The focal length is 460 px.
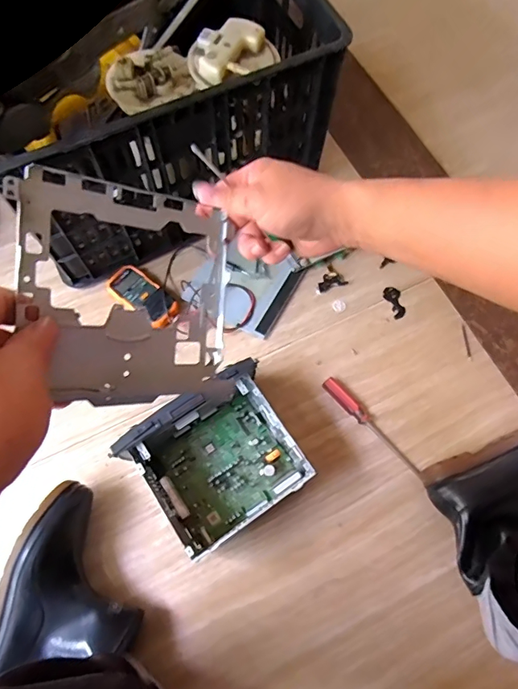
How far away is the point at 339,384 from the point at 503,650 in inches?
14.95

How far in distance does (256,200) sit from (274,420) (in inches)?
12.80

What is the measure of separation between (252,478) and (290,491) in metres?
0.102

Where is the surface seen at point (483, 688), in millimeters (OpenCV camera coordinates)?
(274, 422, 567)

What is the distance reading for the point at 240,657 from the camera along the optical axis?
0.586 metres

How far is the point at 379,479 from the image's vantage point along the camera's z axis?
2.188 feet

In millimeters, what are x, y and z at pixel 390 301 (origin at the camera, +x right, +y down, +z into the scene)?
(220, -72, 773)

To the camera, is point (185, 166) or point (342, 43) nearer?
point (342, 43)

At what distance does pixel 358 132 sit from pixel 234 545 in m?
0.764

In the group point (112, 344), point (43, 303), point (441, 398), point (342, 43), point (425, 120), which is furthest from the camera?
point (425, 120)

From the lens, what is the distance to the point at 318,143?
731 mm

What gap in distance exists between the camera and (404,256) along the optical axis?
0.348m

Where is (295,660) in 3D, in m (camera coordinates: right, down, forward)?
(0.046, 0.400, 0.586)

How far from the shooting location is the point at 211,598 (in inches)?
24.16

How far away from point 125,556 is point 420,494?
419mm

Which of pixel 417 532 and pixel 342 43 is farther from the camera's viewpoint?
pixel 417 532

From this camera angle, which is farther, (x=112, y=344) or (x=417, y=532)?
(x=417, y=532)

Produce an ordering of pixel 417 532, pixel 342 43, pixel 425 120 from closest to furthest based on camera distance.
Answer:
pixel 342 43
pixel 417 532
pixel 425 120

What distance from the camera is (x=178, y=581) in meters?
0.626

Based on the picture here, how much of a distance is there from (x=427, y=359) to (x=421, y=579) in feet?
1.060

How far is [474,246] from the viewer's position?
0.997ft

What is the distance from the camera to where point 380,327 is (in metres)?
0.764

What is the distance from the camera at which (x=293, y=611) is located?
60.8 cm
